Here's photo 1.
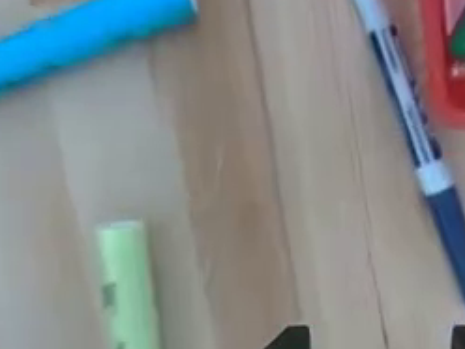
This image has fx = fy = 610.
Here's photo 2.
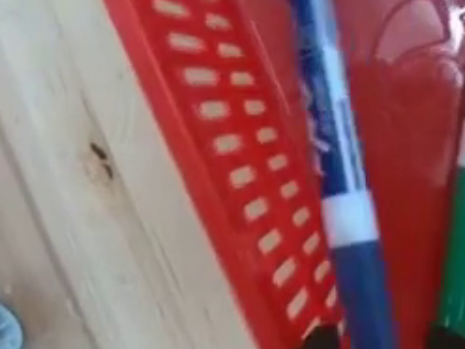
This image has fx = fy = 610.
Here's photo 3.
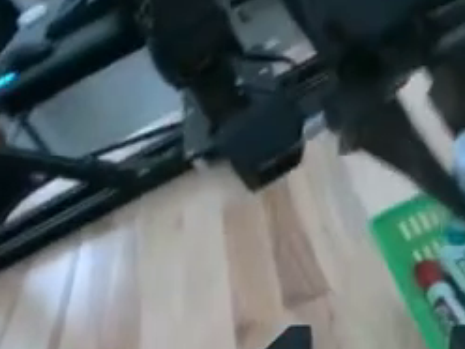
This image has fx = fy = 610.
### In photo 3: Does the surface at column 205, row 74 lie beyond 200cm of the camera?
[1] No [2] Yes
1

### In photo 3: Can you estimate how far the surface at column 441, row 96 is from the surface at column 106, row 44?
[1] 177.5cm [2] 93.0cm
2

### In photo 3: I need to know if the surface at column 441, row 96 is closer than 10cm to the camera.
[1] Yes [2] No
2

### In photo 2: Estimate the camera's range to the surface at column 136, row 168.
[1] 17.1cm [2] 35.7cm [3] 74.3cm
1

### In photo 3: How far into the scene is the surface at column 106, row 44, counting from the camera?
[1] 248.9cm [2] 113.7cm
2

